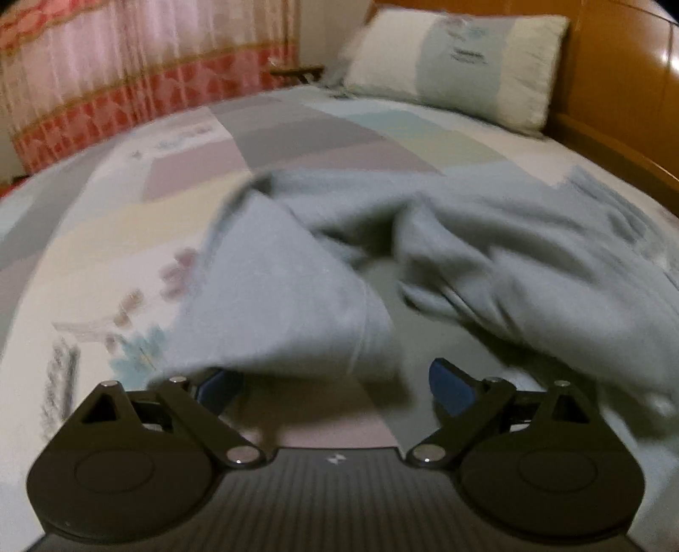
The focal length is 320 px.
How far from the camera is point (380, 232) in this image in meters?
0.244

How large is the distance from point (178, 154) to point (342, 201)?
46.0 cm

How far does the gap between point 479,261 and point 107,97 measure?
2.349 m

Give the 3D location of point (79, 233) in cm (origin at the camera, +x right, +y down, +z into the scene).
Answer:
(-35.8, -7.6, 33.2)

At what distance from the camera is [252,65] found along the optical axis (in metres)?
1.744

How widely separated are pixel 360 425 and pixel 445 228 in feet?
0.447

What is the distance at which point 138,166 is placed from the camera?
0.509 m

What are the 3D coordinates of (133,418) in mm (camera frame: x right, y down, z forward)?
(-54, 34, 66)

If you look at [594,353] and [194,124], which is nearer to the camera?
[594,353]

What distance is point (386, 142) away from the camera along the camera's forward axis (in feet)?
1.571

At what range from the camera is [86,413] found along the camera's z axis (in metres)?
0.065

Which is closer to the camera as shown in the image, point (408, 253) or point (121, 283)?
point (408, 253)

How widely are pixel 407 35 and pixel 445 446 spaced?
3.178 feet

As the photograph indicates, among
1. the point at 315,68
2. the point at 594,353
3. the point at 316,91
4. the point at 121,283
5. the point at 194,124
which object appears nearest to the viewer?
the point at 594,353

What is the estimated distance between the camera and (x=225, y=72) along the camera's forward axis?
1.696m

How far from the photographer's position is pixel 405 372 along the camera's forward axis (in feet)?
0.592

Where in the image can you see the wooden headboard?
[615, 85]

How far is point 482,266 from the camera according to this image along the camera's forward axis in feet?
0.580
